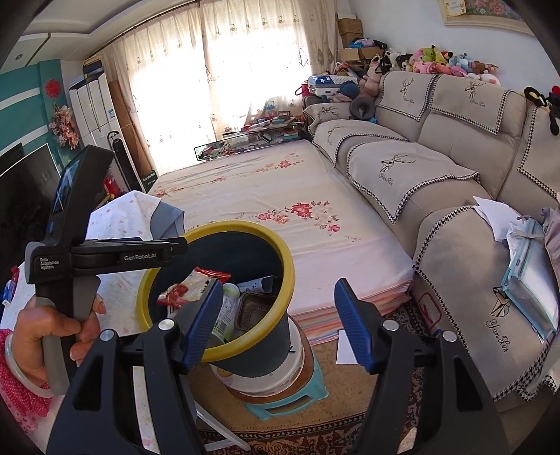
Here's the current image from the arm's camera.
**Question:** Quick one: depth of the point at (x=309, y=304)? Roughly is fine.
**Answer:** 72 cm

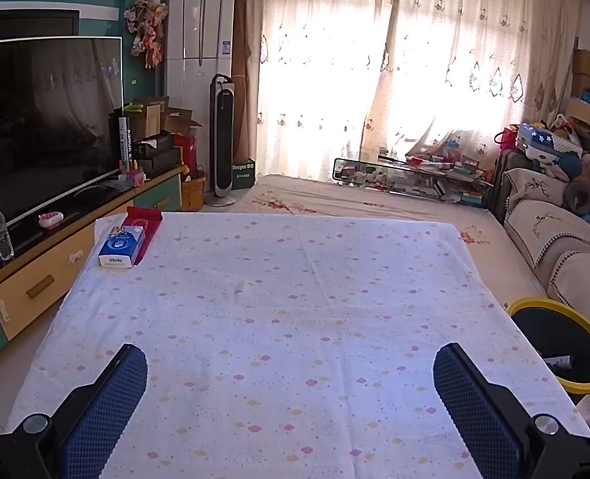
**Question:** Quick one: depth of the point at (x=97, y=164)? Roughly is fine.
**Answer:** 180 cm

